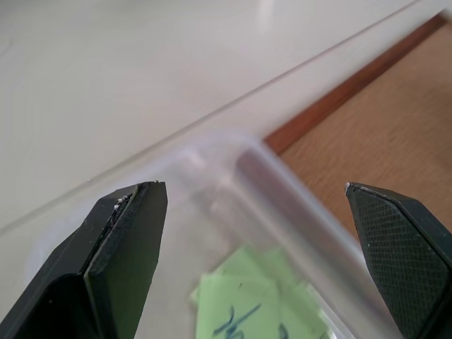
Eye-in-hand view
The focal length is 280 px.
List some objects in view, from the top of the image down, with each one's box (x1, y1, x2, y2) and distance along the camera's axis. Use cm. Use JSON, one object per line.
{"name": "brown wooden board", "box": [265, 15, 446, 154], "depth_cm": 23.3}
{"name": "brown wooden board", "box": [281, 24, 452, 234], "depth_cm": 26.2}
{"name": "green sticky note", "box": [190, 246, 266, 304], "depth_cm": 18.6}
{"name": "green sticky note", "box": [196, 274, 280, 339], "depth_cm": 17.3}

